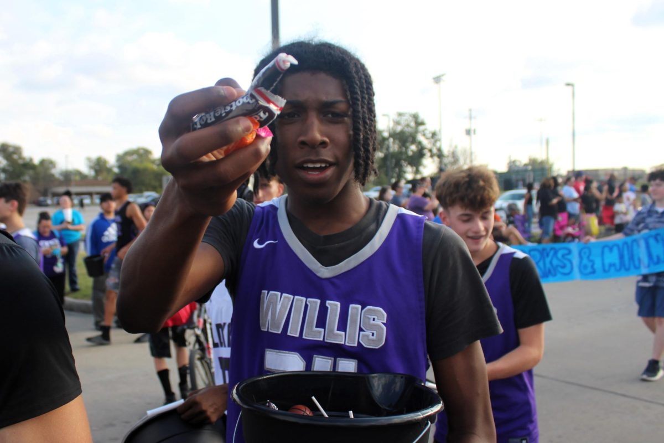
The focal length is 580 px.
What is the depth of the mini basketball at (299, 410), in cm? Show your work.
Opposite edges: (288, 410), (313, 414)
Physical span ≈ 5.0 cm
Apparent span = √((313 - 288)² + (414 - 410)²) = 25 px
Distance from the camera = focal length · physical span / apparent span = 580 · 5.0 / 25 = 116.0 cm
